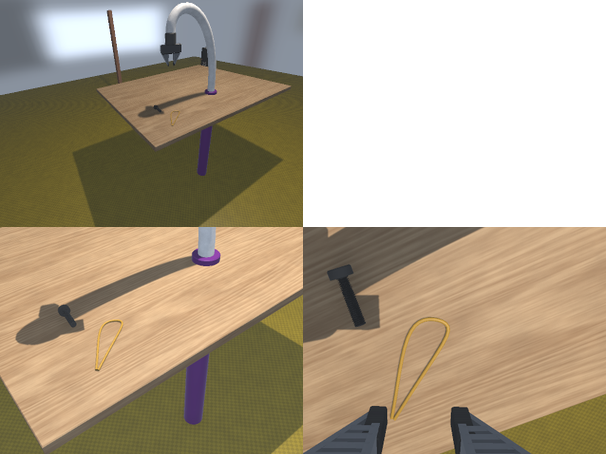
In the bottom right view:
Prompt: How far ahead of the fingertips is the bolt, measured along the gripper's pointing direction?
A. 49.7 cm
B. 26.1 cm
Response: B

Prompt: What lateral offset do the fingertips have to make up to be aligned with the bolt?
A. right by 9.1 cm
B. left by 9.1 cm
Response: B

